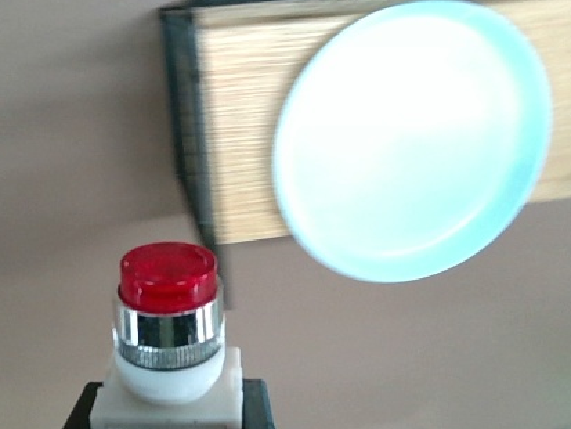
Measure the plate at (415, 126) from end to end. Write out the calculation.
Physical size ≈ 18.4 cm
Edge pixels: (412, 3), (412, 278)
Size in the image = 278 - 3 = 275 px
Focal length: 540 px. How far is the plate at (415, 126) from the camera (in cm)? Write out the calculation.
Depth = focal length × physical size / size in the image = 540 × 18.4 / 275 = 36.1 cm
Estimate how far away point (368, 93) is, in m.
0.341
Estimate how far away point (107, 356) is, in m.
0.569
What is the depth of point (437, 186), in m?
0.371
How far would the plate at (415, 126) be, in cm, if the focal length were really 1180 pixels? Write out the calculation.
Depth = focal length × physical size / size in the image = 1180 × 18.4 / 275 = 79.0 cm
